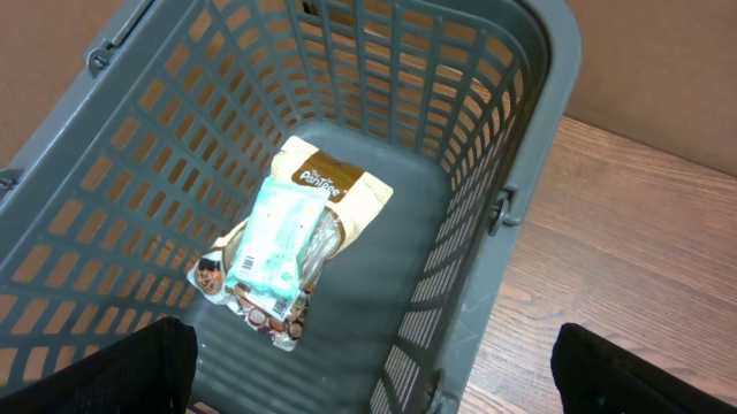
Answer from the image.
The teal packet seen at (290, 202) is positioned to the gripper's left.
To aim the arm at the basket seen at (420, 85), jog it 4.9 centimeters right and 1.9 centimeters up.
